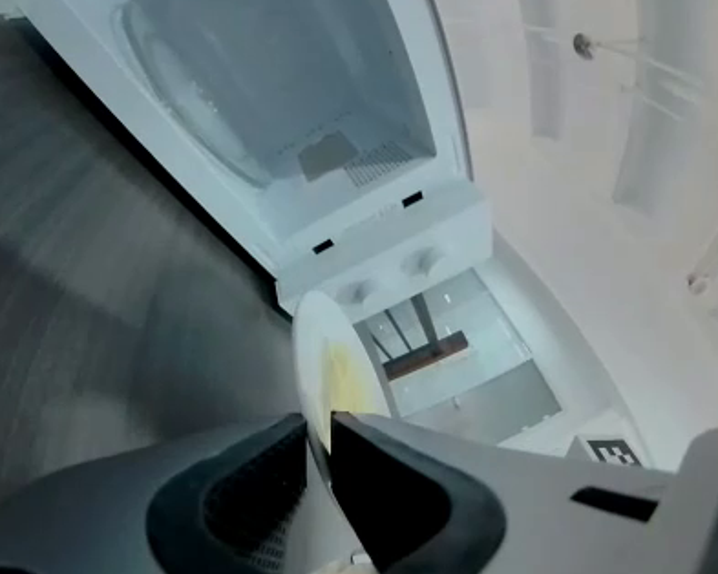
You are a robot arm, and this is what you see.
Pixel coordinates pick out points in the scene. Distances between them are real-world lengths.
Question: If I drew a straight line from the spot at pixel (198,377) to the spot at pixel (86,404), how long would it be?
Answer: Estimated: 0.08 m.

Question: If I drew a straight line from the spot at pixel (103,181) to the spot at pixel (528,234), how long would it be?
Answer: Estimated: 3.50 m.

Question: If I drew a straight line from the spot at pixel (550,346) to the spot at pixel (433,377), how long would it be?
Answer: Estimated: 1.74 m.

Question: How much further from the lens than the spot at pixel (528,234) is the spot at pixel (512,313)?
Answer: Around 1.33 m deeper.

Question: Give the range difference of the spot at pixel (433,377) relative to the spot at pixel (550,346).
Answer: By about 0.84 m.

